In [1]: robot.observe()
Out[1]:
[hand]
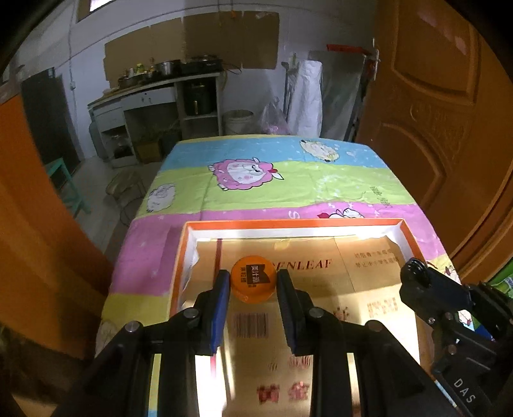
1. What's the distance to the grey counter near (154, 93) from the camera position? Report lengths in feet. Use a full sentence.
In camera coordinates, the grey counter near (154, 93) has a depth of 3.7 feet.
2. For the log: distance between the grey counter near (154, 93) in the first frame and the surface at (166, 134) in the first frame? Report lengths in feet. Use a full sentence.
The Euclidean distance from the grey counter near (154, 93) in the first frame to the surface at (166, 134) in the first frame measures 1.4 feet.
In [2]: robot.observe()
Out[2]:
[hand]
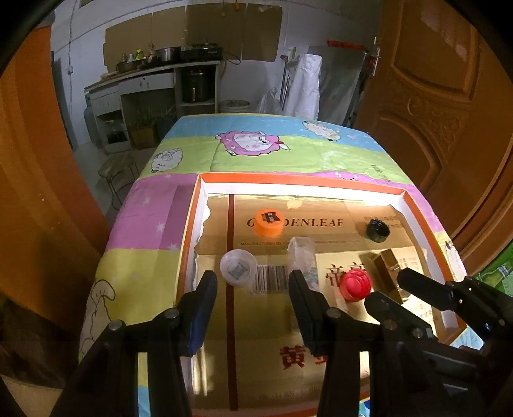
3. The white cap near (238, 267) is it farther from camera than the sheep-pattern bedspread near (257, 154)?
no
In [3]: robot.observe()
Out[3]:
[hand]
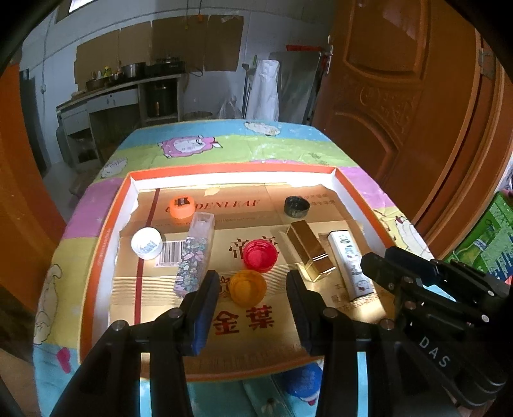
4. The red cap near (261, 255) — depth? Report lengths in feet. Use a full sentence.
The red cap near (261, 255) is at a depth of 0.6 feet.
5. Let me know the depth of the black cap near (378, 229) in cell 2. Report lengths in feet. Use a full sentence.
The range from the camera to the black cap near (378, 229) in cell 2 is 0.7 feet.
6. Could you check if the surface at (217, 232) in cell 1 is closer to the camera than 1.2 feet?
yes
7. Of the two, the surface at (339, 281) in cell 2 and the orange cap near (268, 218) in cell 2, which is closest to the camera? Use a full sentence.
Comparing how far the surface at (339, 281) in cell 2 and the orange cap near (268, 218) in cell 2 are from the camera, the nearer is the surface at (339, 281) in cell 2.
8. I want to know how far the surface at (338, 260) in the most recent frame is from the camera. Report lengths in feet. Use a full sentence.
The distance from the camera to the surface at (338, 260) in the most recent frame comes out to 0.6 feet.
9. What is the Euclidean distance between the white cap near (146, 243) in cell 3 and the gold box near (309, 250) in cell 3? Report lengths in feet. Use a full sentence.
Between the white cap near (146, 243) in cell 3 and the gold box near (309, 250) in cell 3, the distance is 0.5 feet.
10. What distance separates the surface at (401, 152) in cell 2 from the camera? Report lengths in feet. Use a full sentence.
From where the picture was taken, the surface at (401, 152) in cell 2 is about 2.0 feet away.
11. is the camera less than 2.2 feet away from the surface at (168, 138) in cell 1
no
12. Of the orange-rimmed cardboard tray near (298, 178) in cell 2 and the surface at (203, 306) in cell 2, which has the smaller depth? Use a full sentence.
When the orange-rimmed cardboard tray near (298, 178) in cell 2 and the surface at (203, 306) in cell 2 are compared by distance to the camera, the closer is the surface at (203, 306) in cell 2.
